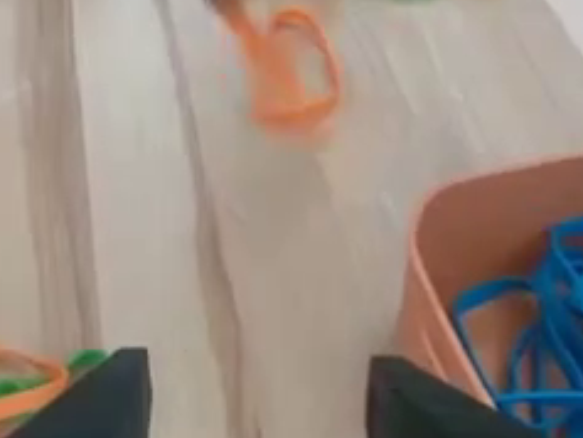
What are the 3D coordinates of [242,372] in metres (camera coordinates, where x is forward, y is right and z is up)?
(0.265, -0.017, -0.051)

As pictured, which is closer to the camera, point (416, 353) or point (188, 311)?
point (416, 353)

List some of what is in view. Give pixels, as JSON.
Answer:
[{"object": "orange band", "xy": [289, 65]}]

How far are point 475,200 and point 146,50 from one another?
0.581 ft

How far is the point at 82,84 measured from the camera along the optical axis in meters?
0.344

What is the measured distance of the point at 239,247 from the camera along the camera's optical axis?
29.8 centimetres

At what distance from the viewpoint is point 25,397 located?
0.763 ft

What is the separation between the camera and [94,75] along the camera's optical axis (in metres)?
0.348

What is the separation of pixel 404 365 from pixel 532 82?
30.0 cm

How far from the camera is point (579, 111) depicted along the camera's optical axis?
1.206 ft

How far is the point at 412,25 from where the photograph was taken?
394 millimetres

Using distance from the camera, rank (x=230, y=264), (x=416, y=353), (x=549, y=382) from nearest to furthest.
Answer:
(x=416, y=353) → (x=549, y=382) → (x=230, y=264)

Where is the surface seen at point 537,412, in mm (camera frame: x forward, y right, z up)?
(256, 75, -60)

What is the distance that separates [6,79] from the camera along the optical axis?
1.118 feet

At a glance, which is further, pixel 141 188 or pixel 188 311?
pixel 141 188

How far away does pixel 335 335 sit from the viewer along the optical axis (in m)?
0.279

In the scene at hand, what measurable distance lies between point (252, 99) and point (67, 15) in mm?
102

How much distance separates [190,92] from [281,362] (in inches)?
5.37
